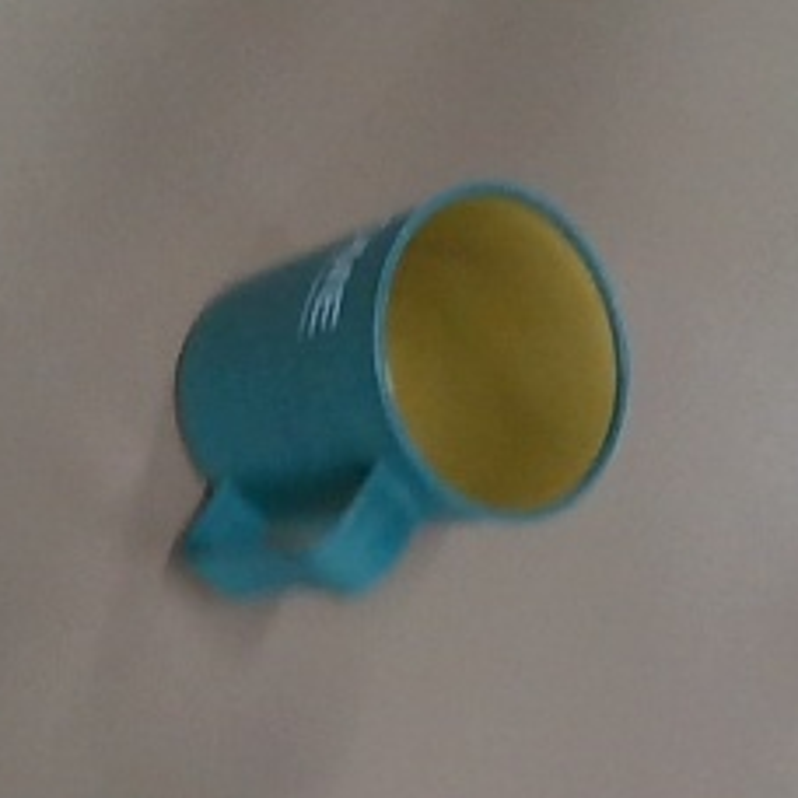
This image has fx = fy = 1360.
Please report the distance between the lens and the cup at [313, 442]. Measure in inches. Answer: Approx. 12.7 inches.
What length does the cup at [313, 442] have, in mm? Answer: Approx. 116 millimetres.
